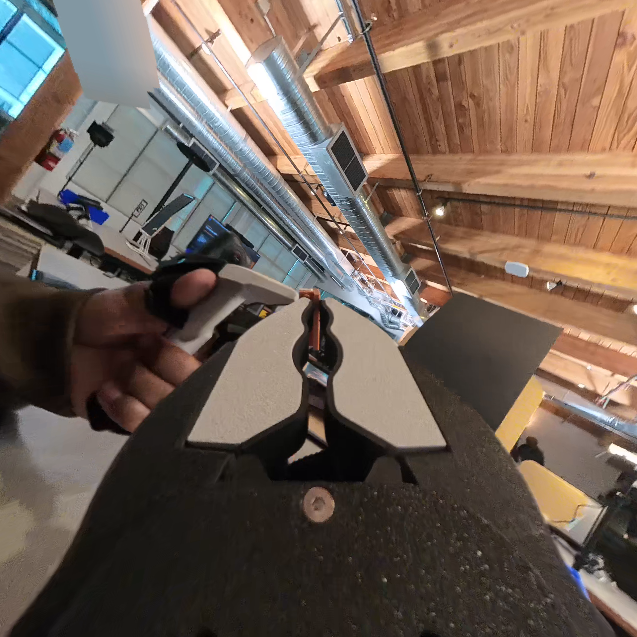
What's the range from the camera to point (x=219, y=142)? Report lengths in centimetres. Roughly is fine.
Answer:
476
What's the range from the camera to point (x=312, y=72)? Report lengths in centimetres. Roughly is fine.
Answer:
266
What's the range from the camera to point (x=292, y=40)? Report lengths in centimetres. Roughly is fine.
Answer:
275
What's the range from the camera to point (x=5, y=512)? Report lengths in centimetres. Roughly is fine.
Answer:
15
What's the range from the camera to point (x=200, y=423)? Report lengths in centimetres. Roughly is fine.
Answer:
7
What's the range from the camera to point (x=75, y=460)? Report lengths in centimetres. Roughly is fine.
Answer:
19
